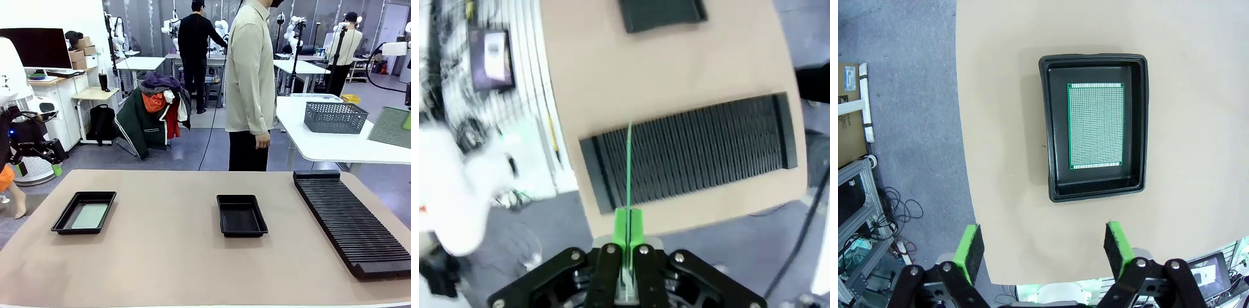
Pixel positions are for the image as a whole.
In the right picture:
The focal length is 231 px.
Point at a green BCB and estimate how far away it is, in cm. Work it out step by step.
Position in the image: (1096, 126)
Opposite edges: (1096, 83), (1096, 167)
Size in pixels = 167 - 83 = 84 px
True size ≈ 11.9 cm
Distance from the camera = focal length · true size / size in pixels = 231 · 11.9 / 84 = 32.7 cm
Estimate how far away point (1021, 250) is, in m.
0.375
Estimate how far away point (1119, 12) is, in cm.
26.5
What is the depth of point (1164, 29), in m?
0.271
